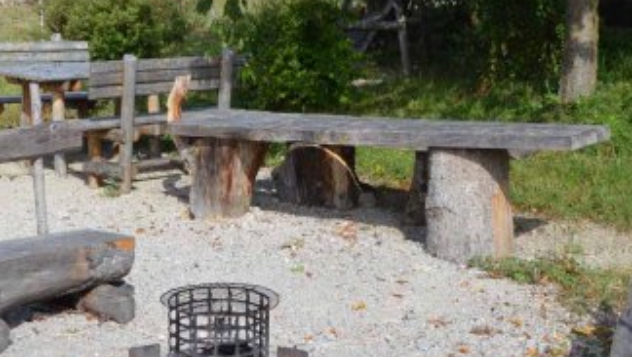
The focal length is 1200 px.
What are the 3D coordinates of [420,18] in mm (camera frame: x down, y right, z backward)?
(-2189, 1427, -16337)

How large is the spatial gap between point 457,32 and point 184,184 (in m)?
5.32

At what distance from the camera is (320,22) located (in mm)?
11957

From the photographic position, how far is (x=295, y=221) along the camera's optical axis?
1033 cm

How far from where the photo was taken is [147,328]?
754 cm

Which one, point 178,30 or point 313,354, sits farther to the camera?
point 178,30

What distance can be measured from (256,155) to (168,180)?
1.98 m

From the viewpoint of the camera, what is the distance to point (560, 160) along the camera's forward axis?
38.0 ft

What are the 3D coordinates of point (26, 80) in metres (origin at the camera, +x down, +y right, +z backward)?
(-0.94, -2.80, -11.49)

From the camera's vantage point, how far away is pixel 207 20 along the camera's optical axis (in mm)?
21777

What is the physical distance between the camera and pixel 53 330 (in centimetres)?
748

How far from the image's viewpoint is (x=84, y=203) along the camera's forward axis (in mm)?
10983

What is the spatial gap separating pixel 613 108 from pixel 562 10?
1.88m

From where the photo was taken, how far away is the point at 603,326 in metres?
7.54

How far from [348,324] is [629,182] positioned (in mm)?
4025

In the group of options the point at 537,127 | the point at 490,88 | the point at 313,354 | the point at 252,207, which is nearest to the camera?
the point at 313,354

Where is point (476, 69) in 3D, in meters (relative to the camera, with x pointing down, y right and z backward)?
(-1.34, 1.96, -14.65)

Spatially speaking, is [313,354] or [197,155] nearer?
[313,354]

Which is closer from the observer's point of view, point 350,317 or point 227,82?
point 350,317

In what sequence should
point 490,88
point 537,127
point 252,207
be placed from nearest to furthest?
point 537,127
point 252,207
point 490,88

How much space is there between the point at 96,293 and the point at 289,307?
1.27m

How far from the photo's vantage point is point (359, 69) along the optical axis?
41.4ft

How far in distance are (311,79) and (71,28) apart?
11.6 ft
